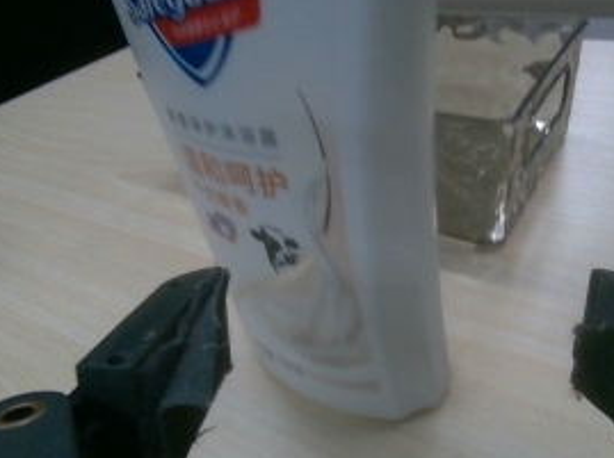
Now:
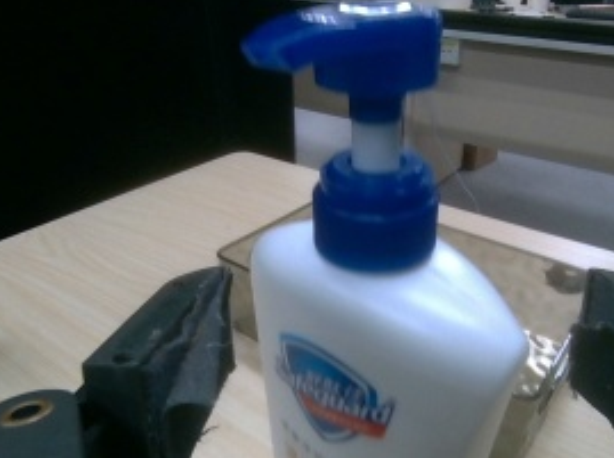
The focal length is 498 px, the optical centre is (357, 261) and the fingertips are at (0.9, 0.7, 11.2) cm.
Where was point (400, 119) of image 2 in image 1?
out of view
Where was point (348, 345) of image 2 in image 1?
out of view
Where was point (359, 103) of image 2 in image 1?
out of view
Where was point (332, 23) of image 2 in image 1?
out of view
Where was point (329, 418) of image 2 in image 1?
[194, 30]
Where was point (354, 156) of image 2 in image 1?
out of view
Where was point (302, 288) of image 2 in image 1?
out of view
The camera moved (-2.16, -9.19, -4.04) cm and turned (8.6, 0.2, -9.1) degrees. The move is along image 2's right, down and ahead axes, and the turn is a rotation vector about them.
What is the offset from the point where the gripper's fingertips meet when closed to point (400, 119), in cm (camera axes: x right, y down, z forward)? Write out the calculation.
In image 1: out of view, so can't triangulate
Depth ≈ 12.4 cm
Right of the camera = (x - centre x) × depth / focal length = (400 - 357) × 12.4 / 498 = 1.1 cm
Down from the camera = (y - centre y) × depth / focal length = (119 - 261) × 12.4 / 498 = -3.5 cm
From the fingertips = (right, down, depth) - fingertips = (1.1, -3.5, 12.4) - (0.9, 0.7, 11.2) = (0.2, -4.2, 1.2) cm
Between the fingers? no
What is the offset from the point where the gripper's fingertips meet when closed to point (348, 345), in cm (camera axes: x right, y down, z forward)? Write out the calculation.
In image 1: out of view, so can't triangulate
Depth ≈ 14.2 cm
Right of the camera = (x - centre x) × depth / focal length = (348 - 357) × 14.2 / 498 = -0.3 cm
Down from the camera = (y - centre y) × depth / focal length = (345 - 261) × 14.2 / 498 = 2.4 cm
From the fingertips = (right, down, depth) - fingertips = (-0.3, 2.4, 14.2) - (0.9, 0.7, 11.2) = (-1.2, 1.7, 3.0) cm
Between the fingers? no
